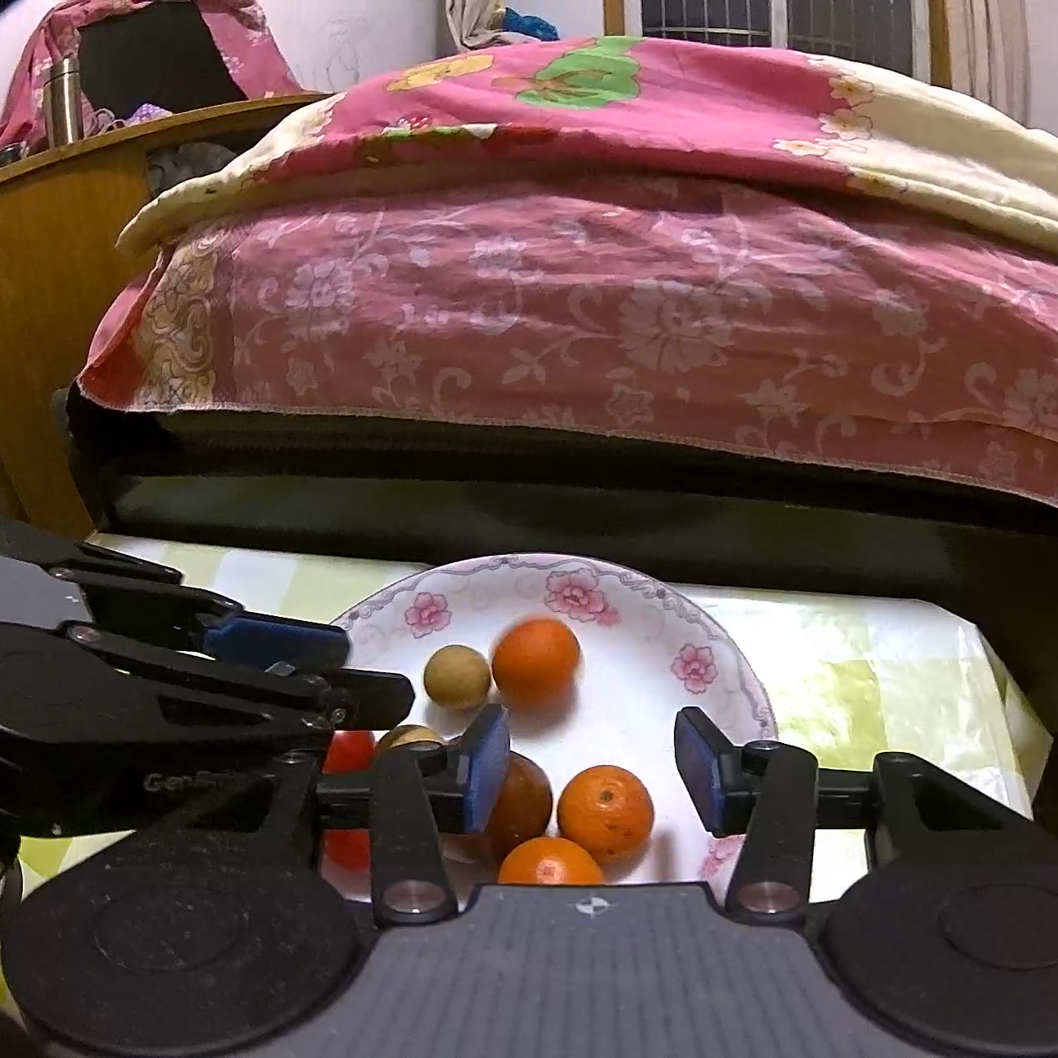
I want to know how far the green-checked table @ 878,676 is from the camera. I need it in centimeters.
Around 22.5 centimeters.

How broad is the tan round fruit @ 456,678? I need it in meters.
My estimate is 0.026 meters.

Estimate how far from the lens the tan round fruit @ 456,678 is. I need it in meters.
I'd estimate 0.215 meters.

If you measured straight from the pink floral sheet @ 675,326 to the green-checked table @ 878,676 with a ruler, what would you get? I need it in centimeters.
About 16.2 centimeters, straight-line.

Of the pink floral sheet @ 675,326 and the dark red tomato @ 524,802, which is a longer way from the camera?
The more distant is the pink floral sheet.

